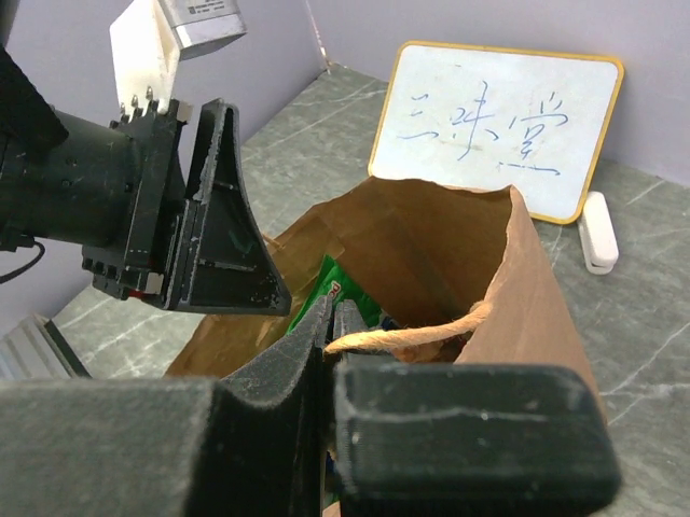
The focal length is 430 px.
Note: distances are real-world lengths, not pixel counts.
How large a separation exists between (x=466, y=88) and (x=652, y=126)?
0.242 metres

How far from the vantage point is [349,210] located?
31.9cm

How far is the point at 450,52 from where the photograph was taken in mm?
597

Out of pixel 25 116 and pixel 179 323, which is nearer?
pixel 25 116

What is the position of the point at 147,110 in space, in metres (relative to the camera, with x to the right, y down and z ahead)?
(-0.093, -0.065, 0.190)

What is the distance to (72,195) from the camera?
0.566 feet

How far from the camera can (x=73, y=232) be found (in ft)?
0.592

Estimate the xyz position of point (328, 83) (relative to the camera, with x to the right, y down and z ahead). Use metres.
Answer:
(-0.049, -0.344, 0.843)

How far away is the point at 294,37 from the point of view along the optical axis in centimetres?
82.0

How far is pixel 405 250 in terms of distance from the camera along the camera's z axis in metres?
0.335

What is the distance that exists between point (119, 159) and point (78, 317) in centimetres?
60.6

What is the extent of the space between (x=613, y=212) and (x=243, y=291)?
53.0 centimetres

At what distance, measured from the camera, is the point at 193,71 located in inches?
27.57

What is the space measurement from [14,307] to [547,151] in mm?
827

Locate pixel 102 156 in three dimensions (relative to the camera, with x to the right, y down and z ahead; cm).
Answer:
(-10.8, -4.3, 18.1)

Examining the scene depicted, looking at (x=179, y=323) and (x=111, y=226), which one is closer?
(x=111, y=226)

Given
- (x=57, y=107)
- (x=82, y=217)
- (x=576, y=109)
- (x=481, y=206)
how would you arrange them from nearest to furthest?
(x=82, y=217), (x=481, y=206), (x=576, y=109), (x=57, y=107)

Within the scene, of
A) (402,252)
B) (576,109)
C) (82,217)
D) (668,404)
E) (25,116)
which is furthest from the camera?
(576,109)

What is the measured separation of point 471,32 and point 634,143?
27.6cm

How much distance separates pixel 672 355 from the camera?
456mm

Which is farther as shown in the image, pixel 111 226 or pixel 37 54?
pixel 37 54

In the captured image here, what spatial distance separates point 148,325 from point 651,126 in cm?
74.7

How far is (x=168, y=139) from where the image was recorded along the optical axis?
0.186 m
